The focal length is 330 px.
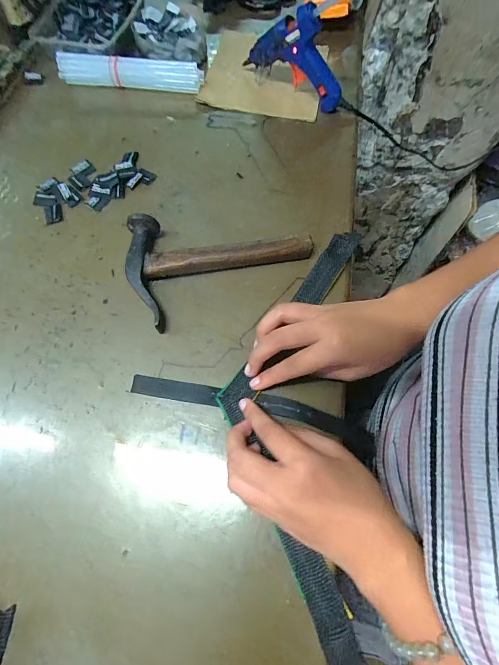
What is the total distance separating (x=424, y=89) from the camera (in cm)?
43.1

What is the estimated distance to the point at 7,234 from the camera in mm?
367

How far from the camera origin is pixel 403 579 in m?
0.206

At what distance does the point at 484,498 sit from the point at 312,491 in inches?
3.66

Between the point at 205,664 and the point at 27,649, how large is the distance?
0.407ft

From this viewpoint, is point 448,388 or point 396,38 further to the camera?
point 396,38

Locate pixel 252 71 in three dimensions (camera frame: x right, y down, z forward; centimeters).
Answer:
(0.4, -36.5, 46.7)

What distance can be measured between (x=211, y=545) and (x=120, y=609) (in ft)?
0.254

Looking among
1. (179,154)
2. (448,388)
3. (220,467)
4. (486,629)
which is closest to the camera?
(486,629)

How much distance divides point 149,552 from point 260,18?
2.429ft

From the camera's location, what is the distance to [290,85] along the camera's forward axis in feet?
1.513

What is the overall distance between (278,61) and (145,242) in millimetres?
311

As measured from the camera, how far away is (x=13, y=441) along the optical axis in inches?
11.17

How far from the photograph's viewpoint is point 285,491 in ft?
0.721

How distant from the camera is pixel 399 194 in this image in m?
0.590

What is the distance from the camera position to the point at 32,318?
0.328 meters

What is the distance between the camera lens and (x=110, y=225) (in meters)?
0.372

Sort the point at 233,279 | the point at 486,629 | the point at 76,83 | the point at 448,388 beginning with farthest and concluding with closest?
the point at 76,83
the point at 233,279
the point at 448,388
the point at 486,629

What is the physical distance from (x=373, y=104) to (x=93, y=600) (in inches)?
26.87

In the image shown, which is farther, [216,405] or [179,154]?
[179,154]

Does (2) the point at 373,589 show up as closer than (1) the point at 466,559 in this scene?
No

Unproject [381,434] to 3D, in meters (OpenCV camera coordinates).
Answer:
(0.131, 0.102, 0.332)

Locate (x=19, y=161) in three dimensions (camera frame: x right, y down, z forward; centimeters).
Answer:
(-28.2, -21.0, 41.0)
